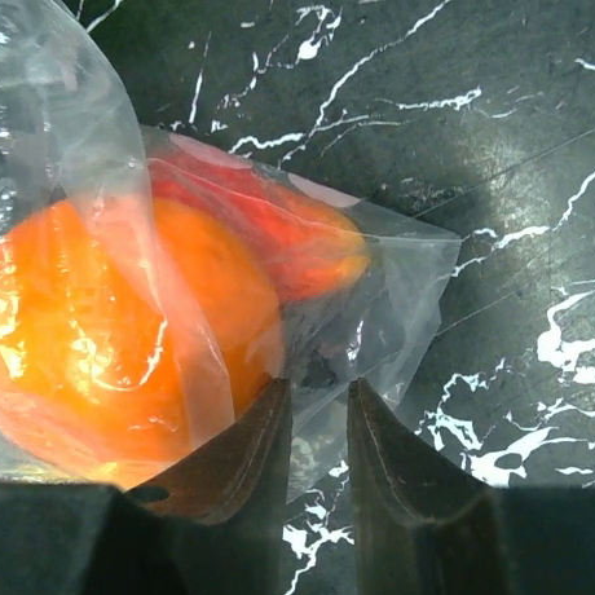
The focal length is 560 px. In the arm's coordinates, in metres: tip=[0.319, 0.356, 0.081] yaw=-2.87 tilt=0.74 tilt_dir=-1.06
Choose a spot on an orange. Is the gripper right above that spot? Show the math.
Orange: pixel (84, 369)
Where the gripper would land: (352, 342)
Error right in the picture ≈ -0.042 m
Error up in the picture ≈ 0.012 m (as if seen from straight overhead; perspective puts the point's pixel below the landing spot)
Picture right, in the arm's axes = (cos(yaw), sin(yaw)) = (cos(-2.87), sin(-2.87)) = (-0.963, -0.268)
Picture up, in the arm's axes = (-sin(yaw), cos(yaw)) = (0.268, -0.963)
Move = error right · picture right + error up · picture up = -0.042 · (-0.963, -0.268) + 0.012 · (0.268, -0.963) = (0.044, 0.000) m
Target = tip + move = (0.319, 0.356) + (0.044, 0.000) = (0.363, 0.356) m
Distance to move = √(0.044² + 0.000²) = 0.044 m
Lined up (within 0.02 m)? 0.044 ≥ 0.02, so no
